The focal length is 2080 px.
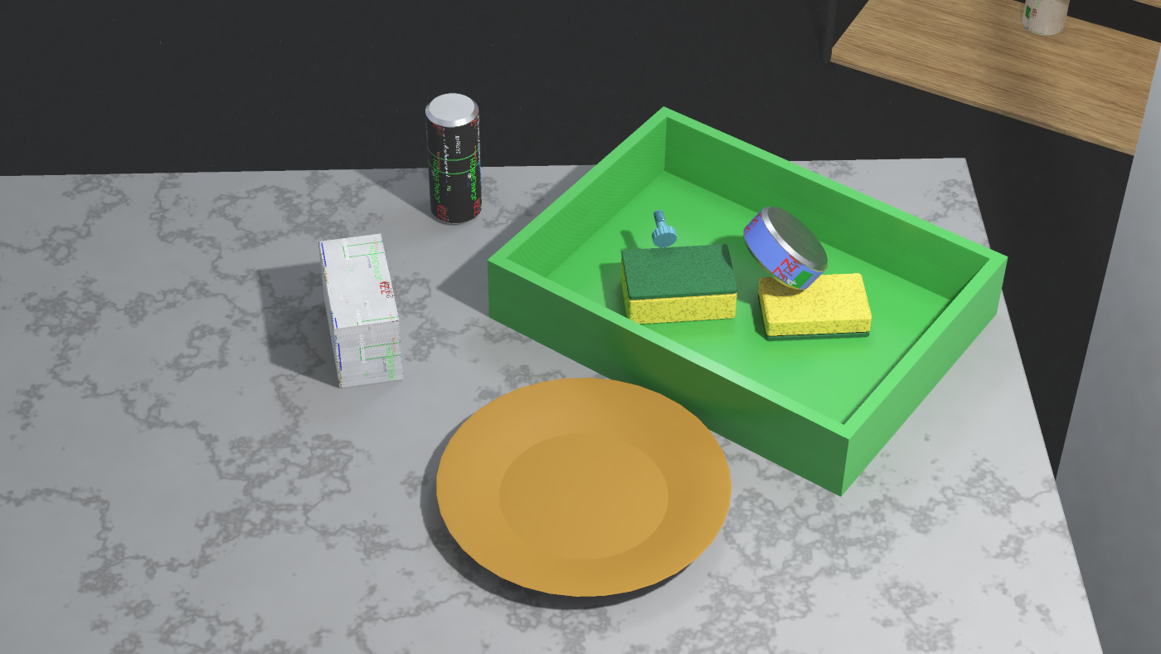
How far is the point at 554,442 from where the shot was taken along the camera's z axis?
191.1 cm

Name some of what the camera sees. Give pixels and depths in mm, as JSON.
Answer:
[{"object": "can", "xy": [785, 248], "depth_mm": 1972}]

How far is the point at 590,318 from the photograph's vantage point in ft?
6.37

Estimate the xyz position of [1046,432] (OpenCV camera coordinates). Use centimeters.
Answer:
(65.7, 14.9, 292.5)

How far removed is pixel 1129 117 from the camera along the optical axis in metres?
3.44

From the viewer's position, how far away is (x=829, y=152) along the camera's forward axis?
11.095ft

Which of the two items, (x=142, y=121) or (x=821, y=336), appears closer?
(x=821, y=336)

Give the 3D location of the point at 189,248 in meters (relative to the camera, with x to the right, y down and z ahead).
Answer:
(-0.397, -0.080, 2.110)

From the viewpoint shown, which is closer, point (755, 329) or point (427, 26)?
point (755, 329)

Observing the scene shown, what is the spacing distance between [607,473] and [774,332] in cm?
24.0

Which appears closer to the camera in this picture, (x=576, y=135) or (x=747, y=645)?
(x=747, y=645)

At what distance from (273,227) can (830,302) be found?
576 mm

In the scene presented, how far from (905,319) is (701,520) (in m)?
0.35

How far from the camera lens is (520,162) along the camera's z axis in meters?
3.36

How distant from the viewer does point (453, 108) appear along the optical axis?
2063 millimetres

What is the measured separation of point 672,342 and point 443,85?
1685 millimetres

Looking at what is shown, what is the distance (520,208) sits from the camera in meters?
2.16

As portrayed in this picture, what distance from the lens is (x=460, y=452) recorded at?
6.174 ft
